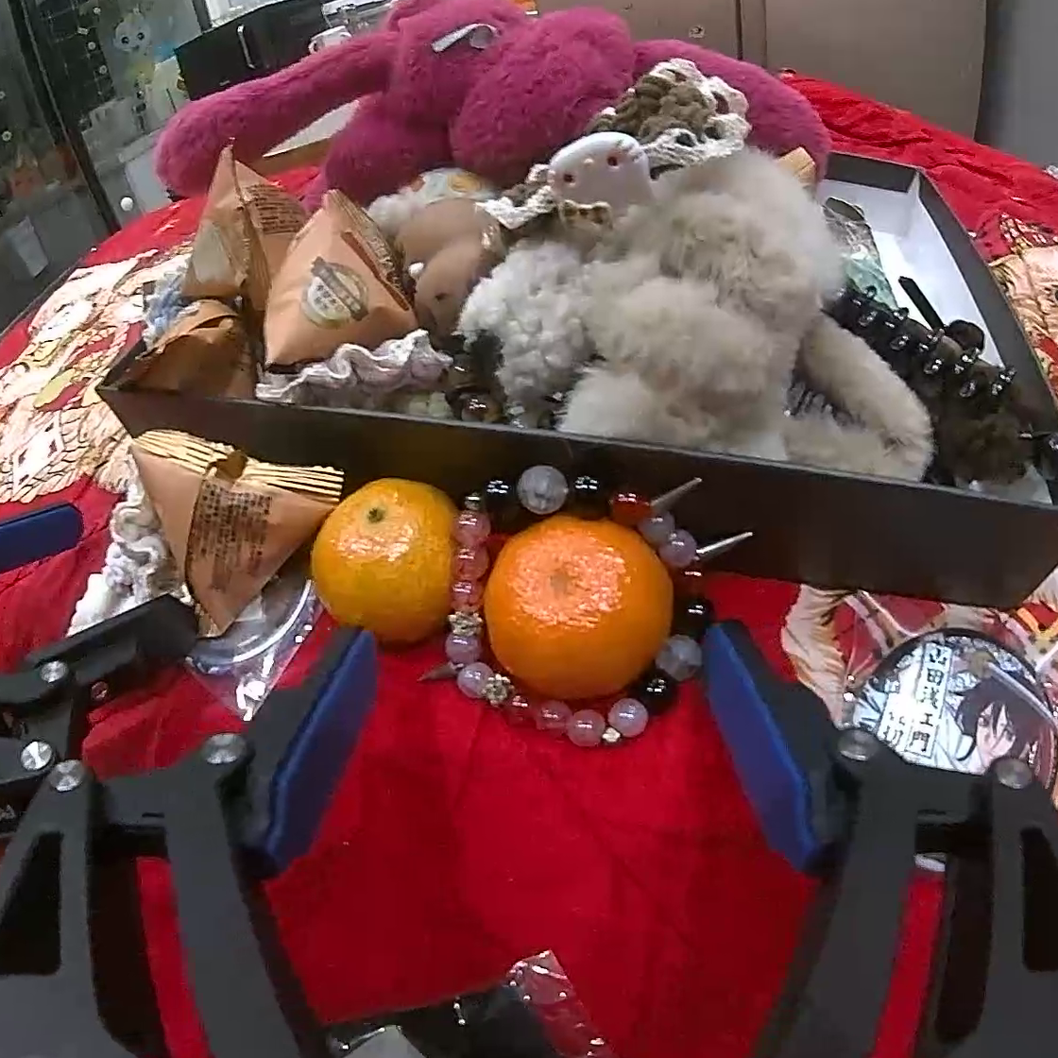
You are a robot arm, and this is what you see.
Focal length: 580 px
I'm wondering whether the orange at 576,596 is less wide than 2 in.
yep
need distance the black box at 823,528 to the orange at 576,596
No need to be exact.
2 in
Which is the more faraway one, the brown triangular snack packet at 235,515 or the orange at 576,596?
the brown triangular snack packet
